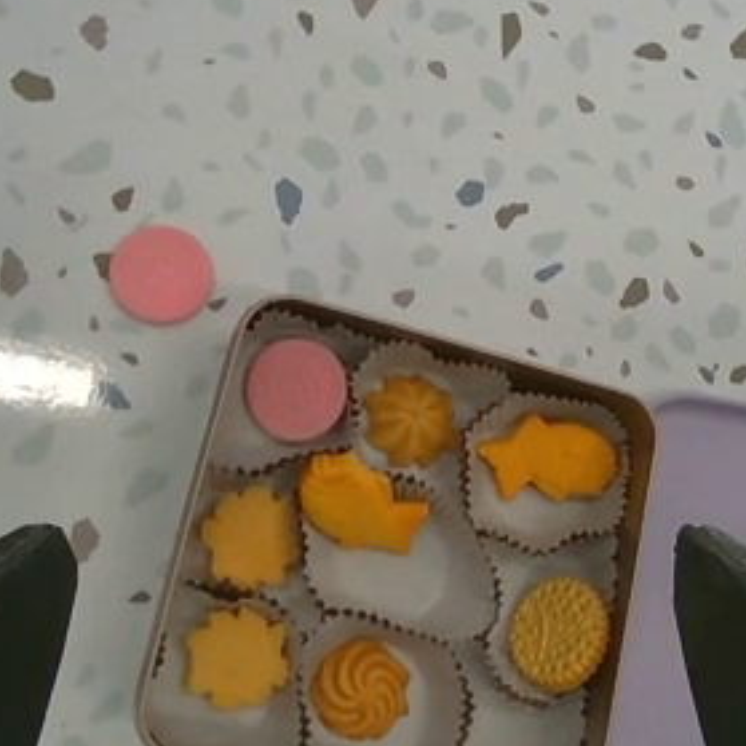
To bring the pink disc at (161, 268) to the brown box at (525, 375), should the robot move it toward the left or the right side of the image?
Right.
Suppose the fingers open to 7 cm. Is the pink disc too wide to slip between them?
No.
